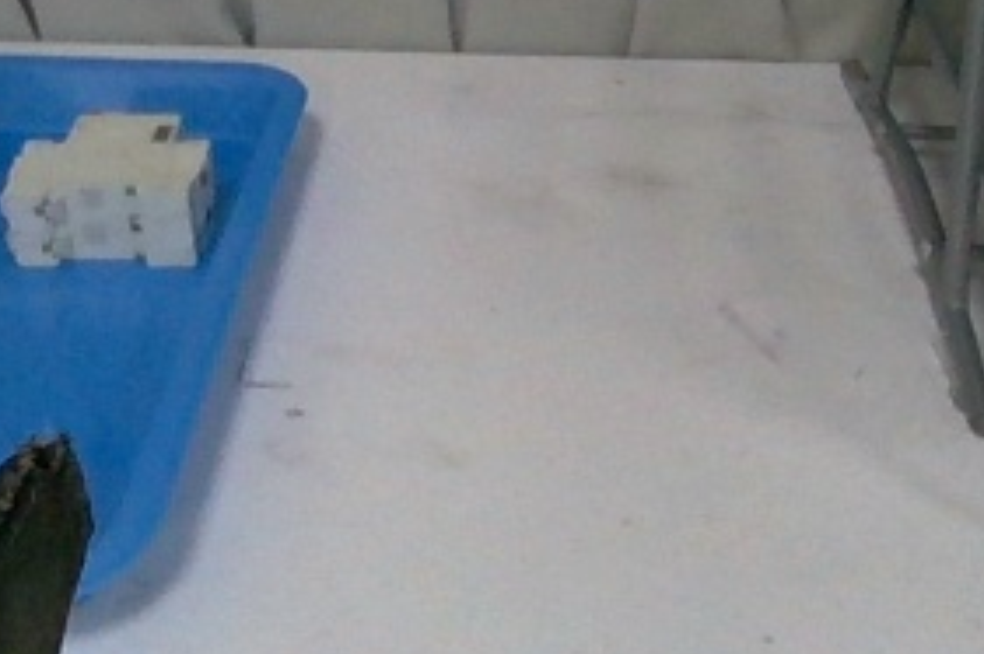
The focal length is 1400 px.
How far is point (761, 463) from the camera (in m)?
0.477
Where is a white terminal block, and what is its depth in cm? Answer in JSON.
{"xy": [127, 187], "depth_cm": 55.1}
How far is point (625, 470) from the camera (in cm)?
47.4
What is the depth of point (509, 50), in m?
0.748
